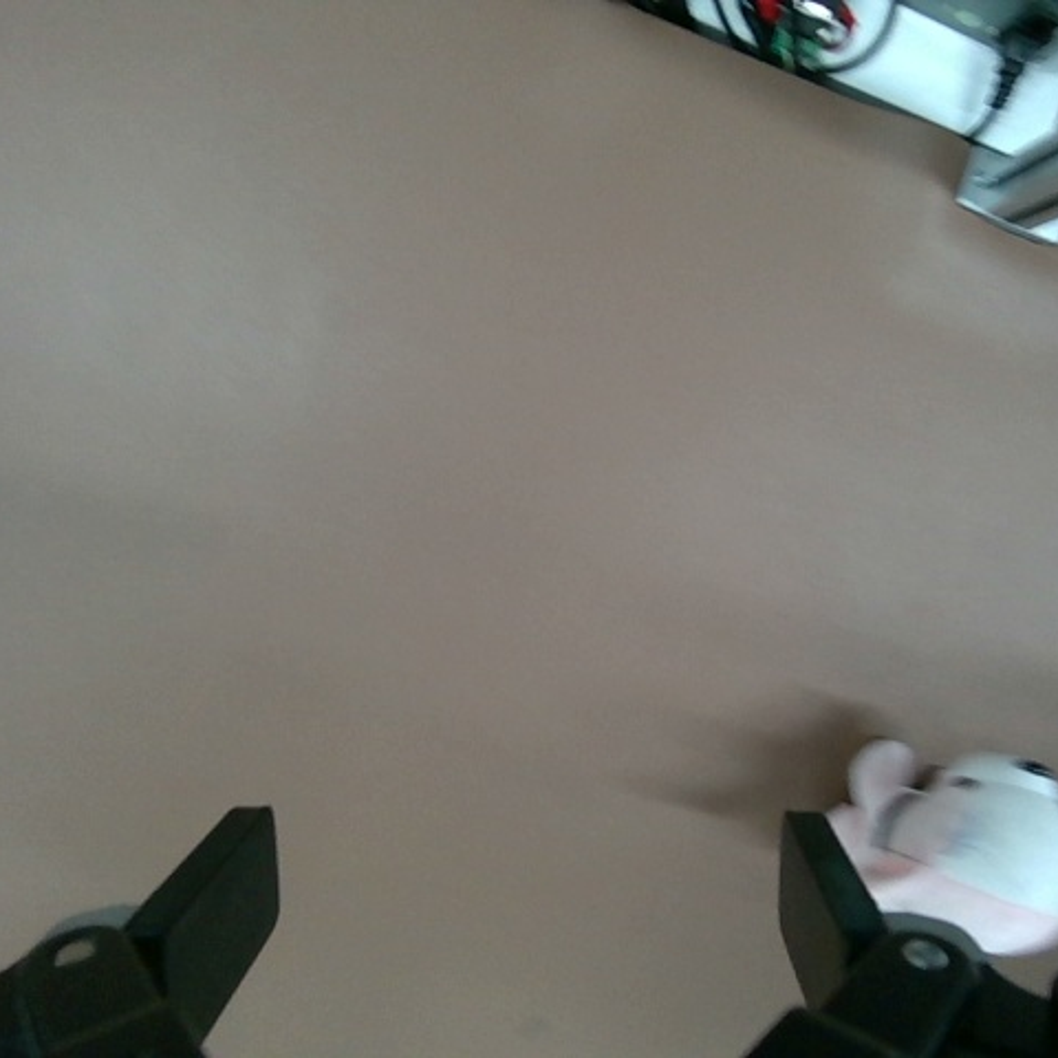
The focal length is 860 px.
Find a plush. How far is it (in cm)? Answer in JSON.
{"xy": [979, 849], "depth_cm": 45.6}
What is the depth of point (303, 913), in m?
0.58
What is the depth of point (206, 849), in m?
0.13
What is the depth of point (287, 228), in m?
0.54
